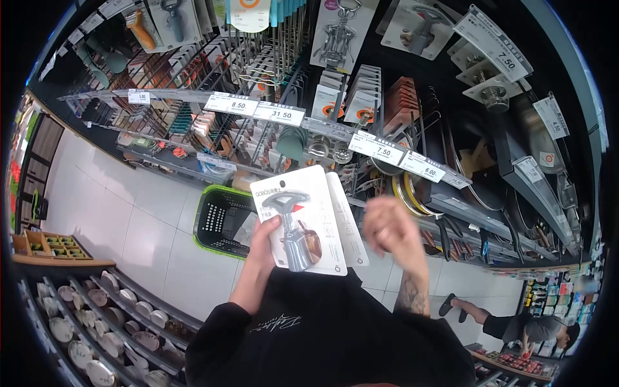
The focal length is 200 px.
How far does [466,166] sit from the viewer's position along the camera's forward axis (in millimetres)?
459

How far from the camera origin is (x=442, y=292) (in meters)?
1.58

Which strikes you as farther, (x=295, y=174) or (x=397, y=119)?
(x=397, y=119)

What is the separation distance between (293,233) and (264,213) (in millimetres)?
70

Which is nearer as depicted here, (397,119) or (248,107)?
(248,107)

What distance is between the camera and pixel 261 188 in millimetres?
322

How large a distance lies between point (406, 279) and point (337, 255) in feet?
0.56

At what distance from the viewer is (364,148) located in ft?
1.11

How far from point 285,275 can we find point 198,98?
1.442 ft

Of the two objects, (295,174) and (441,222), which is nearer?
(295,174)

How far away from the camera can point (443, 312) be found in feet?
4.69

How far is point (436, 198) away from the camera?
46.7 cm

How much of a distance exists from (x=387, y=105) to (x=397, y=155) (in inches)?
11.27

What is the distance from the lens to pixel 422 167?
13.57 inches

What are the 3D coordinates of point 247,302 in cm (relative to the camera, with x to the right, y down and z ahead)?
(-13.4, 22.4, 36.5)

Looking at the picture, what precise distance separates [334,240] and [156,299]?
192.1 cm

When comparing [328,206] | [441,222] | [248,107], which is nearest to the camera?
[328,206]

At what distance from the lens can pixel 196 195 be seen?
131.7cm

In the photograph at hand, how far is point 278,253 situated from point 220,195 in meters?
1.04

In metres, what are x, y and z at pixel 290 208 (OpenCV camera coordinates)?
(-0.029, 0.017, 0.292)

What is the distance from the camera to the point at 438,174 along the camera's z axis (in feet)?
1.14

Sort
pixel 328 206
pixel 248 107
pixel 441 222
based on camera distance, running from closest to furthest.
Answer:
pixel 328 206 → pixel 248 107 → pixel 441 222

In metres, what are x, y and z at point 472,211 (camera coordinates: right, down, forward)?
(0.503, 0.046, 0.466)
